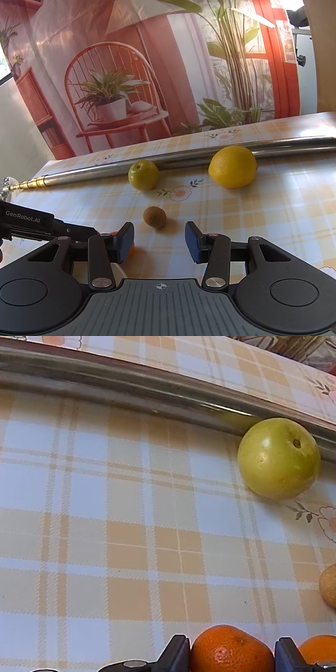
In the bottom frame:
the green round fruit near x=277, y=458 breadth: 48 millimeters
